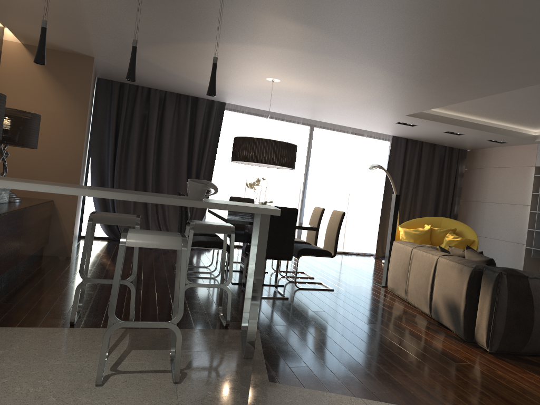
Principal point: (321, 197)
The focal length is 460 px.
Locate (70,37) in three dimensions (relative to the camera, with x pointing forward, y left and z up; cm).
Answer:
(499, 269, 173)

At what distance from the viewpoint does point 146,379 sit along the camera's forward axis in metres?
2.56

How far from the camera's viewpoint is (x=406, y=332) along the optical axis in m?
4.15

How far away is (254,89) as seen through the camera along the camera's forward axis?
21.3 ft

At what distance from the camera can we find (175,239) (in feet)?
8.39

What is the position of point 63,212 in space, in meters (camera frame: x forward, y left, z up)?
(5.72, 3.18, -0.18)

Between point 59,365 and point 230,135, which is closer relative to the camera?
point 59,365

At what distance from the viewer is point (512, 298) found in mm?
3756

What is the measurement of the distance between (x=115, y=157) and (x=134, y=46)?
5294mm

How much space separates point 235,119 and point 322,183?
2119 mm

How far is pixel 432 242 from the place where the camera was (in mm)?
8033

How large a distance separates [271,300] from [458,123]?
4.44 m

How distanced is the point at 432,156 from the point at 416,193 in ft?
2.89

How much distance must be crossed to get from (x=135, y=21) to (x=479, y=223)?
748 cm

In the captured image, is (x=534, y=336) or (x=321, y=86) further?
(x=321, y=86)

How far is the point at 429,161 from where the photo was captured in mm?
9982

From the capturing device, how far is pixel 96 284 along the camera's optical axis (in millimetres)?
4550

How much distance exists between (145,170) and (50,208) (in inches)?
81.9

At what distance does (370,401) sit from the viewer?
262 cm

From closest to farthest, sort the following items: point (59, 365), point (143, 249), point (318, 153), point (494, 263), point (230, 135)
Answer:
point (59, 365)
point (494, 263)
point (143, 249)
point (230, 135)
point (318, 153)

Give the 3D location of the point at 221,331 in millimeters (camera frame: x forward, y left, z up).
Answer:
(3550, 765, -1022)

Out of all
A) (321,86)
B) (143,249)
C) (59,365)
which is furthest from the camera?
(143,249)

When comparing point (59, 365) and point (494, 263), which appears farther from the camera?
point (494, 263)
